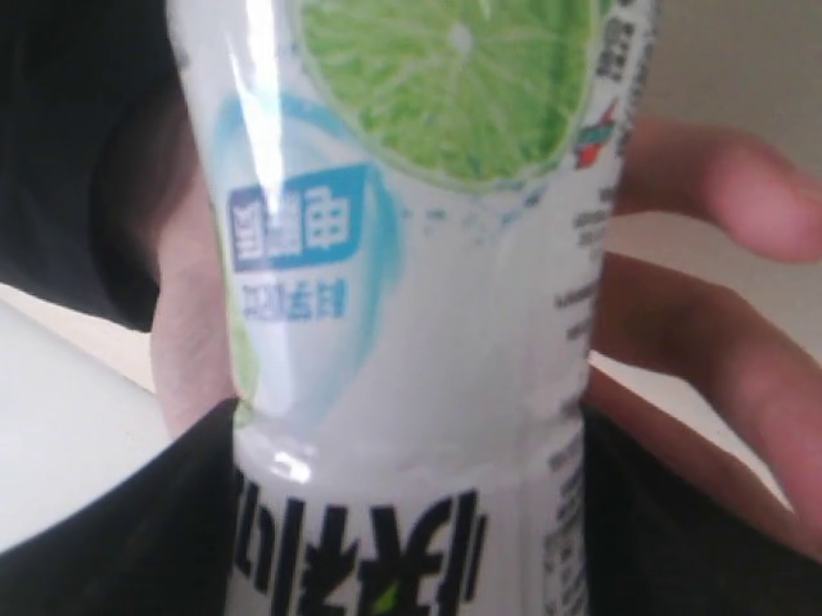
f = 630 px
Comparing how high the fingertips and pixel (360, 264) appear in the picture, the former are lower.
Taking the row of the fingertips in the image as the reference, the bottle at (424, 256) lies above it.
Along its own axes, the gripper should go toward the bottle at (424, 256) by 0.0 inches right and 1.9 inches up.
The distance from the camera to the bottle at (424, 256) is 3.1 inches.
